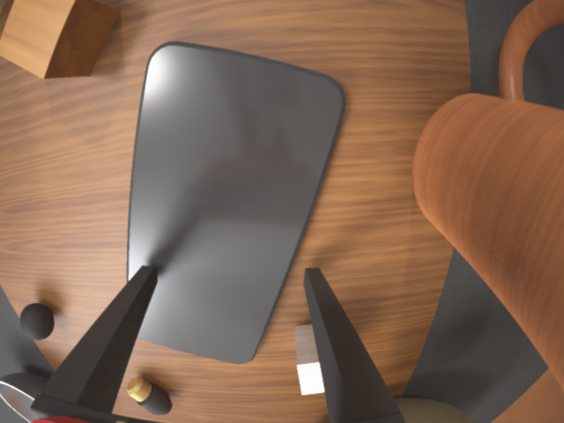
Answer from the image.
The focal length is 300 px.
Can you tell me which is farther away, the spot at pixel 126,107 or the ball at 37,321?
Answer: ball at 37,321
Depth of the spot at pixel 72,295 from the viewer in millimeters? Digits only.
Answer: 145
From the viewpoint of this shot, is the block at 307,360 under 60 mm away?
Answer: no
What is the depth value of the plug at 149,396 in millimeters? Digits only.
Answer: 166
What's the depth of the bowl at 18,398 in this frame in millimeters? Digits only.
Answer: 182
